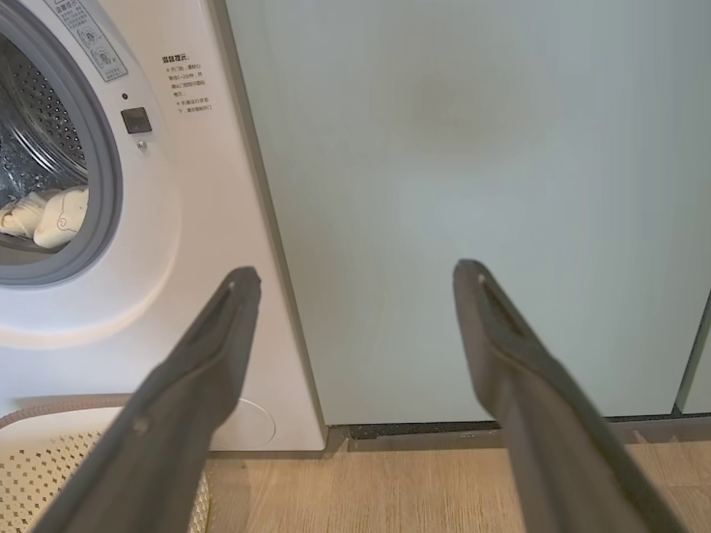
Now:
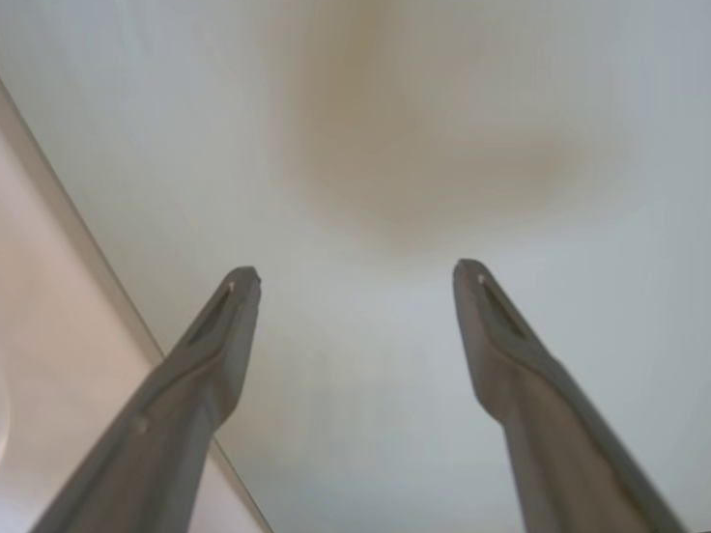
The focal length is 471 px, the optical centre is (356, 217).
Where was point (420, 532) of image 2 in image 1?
[412, 388]
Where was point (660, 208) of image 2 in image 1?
[556, 160]
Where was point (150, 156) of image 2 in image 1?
[301, 108]
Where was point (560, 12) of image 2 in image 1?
[503, 57]
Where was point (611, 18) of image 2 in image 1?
[527, 61]
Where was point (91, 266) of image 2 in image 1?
[254, 166]
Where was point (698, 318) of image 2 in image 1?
[584, 233]
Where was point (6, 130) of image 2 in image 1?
[234, 88]
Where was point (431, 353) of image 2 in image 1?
[430, 240]
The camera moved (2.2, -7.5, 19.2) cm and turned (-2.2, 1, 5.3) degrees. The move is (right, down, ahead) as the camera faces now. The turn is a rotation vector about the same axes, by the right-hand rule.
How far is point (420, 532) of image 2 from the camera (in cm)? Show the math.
Same point in image 1: (412, 388)
Lens distortion: small
With the camera's turn undone = (412, 388) rotated by (2.2, -1, -5.3) degrees = (418, 362)
Disparity in y = 362 - 532 = -170 px
Pixels from centre = 362 - 217 = 145 px
Depth = (focal length * move down - pixels from centre * move ahead) / disparity = (471 * (-7.5) - 145 * 19.2) / (-170) = (-3532.5 - 2784) / (-170) = -6316.5 / (-170) = 37.2 cm
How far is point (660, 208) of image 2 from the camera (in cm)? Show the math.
Same point in image 1: (556, 160)
Lens distortion: small
With the camera's turn undone = (556, 160) rotated by (2.2, -1, -5.3) degrees = (541, 124)
Disparity in x = 541 - 660 = -119 px
Pixels from centre = 541 - 356 = 185 px
Depth = (focal length * move right - pixels from centre * move ahead) / disparity = (471 * 2.2 - 185 * 19.2) / (-119) = (1036.2 - 3552) / (-119) = -2515.8 / (-119) = 21.1 cm
